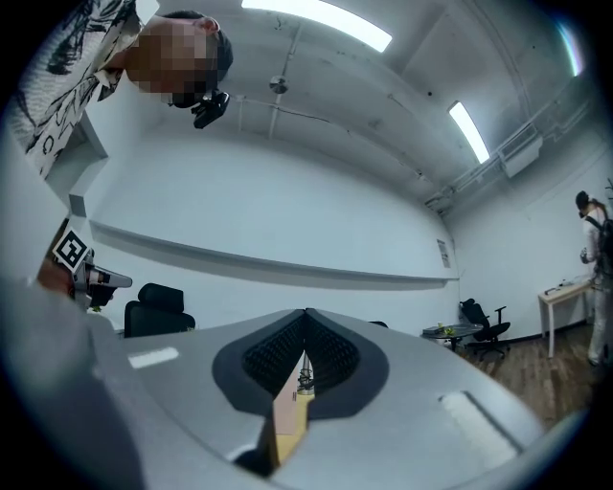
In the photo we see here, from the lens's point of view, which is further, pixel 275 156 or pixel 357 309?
pixel 275 156

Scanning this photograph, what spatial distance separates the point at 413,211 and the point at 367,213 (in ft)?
4.077

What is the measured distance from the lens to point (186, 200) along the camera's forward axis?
97.9 cm

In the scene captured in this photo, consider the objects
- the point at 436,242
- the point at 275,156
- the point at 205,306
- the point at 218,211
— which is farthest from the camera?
the point at 436,242

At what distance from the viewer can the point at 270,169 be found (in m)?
1.400

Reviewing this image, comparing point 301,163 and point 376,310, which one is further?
point 301,163

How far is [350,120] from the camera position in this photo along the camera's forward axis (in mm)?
1543

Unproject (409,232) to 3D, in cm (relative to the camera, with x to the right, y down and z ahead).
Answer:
(149.3, -11.5, 185.2)

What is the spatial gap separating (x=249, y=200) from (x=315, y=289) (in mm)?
965

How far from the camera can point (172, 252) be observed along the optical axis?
36.48 inches

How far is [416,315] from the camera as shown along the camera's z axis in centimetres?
151.3

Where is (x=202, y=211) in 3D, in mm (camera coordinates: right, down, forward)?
(-830, -232, 1002)

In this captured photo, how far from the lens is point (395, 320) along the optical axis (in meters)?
1.378

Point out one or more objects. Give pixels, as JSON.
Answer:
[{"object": "box", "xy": [284, 414]}]

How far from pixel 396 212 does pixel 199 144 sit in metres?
2.677

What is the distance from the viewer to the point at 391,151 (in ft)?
5.490

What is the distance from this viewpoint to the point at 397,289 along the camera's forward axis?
61.40 inches

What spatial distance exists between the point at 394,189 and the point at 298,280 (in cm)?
217.7
